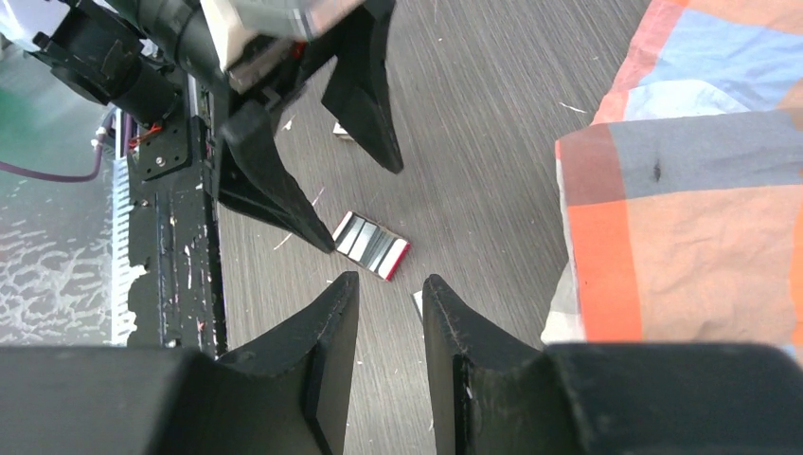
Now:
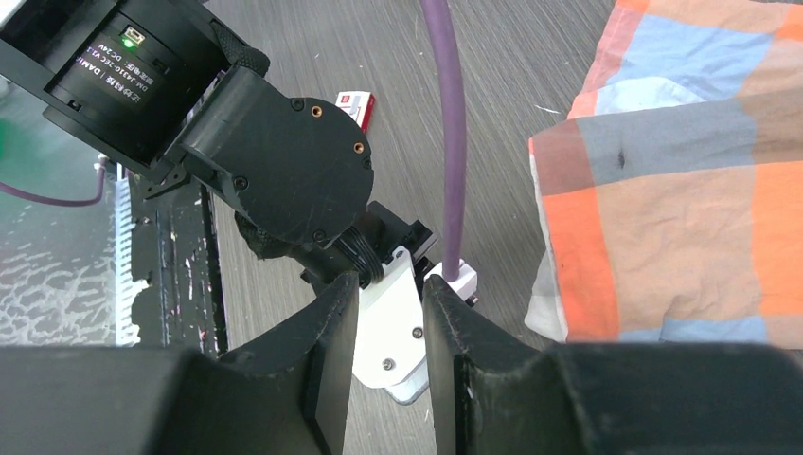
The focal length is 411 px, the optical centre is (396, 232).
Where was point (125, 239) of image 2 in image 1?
[123, 221]
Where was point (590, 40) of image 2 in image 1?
[623, 35]
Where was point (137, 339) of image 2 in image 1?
[134, 327]
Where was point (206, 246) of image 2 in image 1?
[207, 234]
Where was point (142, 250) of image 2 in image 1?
[140, 234]
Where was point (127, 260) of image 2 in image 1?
[124, 243]
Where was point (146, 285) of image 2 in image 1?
[143, 271]
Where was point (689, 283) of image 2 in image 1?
[720, 309]
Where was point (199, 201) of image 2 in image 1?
[200, 185]
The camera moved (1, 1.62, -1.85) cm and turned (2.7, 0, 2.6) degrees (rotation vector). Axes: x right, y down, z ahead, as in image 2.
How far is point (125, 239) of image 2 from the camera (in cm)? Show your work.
Same point in image 1: (123, 221)
Lens distortion: small
With the camera's turn undone = (123, 221) rotated by (-2.7, 0, -2.6) degrees = (123, 253)
Disparity in y = 253 − 239 = 14 px
Pixels from centre = 253 − 232 = 21 px
Depth = (focal length × move down − pixels from centre × move ahead) ÷ disparity = (411 × 1.62 − 21 × (-1.85)) ÷ 14 = (665.82 − (-38.85)) ÷ 14 = 704.67 ÷ 14 = 50.3 cm
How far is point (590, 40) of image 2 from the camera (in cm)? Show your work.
Same point in image 1: (623, 35)
Lens distortion: small
With the camera's turn undone = (623, 35) rotated by (-2.7, 0, -2.6) degrees = (610, 49)
Disparity in x = 610 − 590 = 20 px
Pixels from centre = 610 − 396 = 214 px
Depth = (focal length × move right − pixels from centre × move ahead) ÷ disparity = (411 × 1 − 214 × (-1.85)) ÷ 20 = (411 − (-395.9)) ÷ 20 = 806.9 ÷ 20 = 40.3 cm
